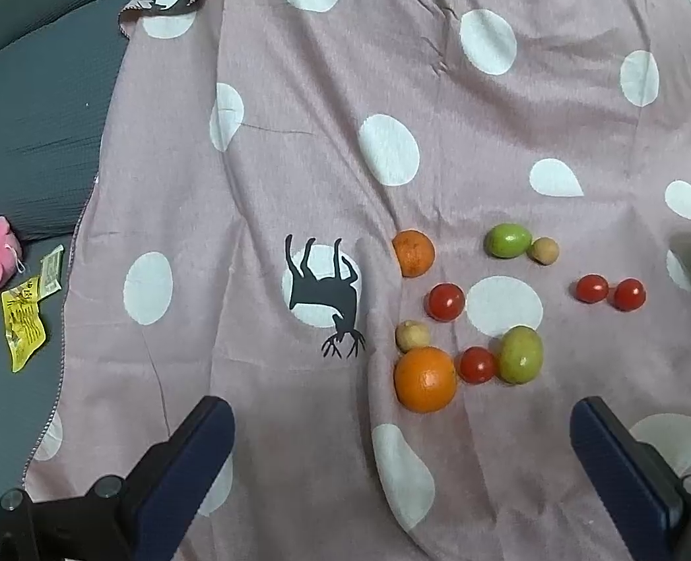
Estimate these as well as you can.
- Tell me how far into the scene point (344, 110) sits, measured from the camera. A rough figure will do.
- Approximately 14 inches.
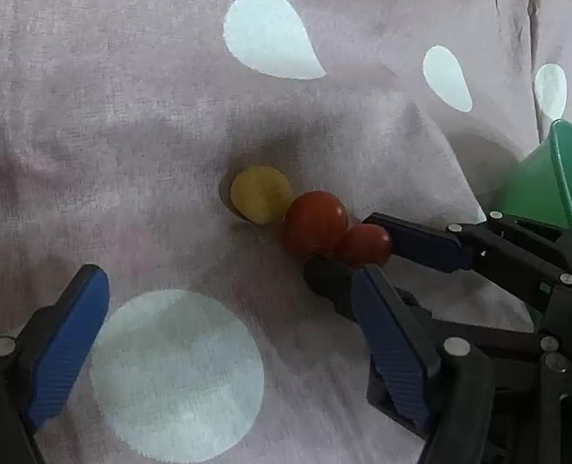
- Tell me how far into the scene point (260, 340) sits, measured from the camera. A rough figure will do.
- Approximately 6 inches.
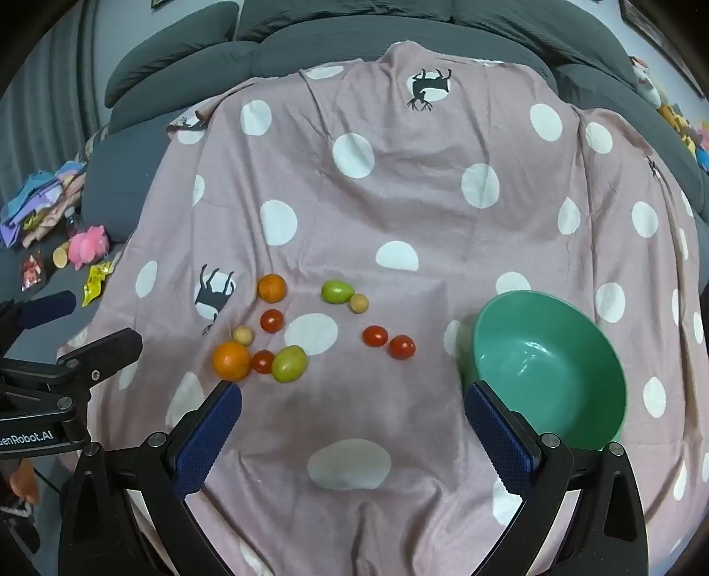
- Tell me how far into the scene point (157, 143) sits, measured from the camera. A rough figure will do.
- Approximately 17 inches.
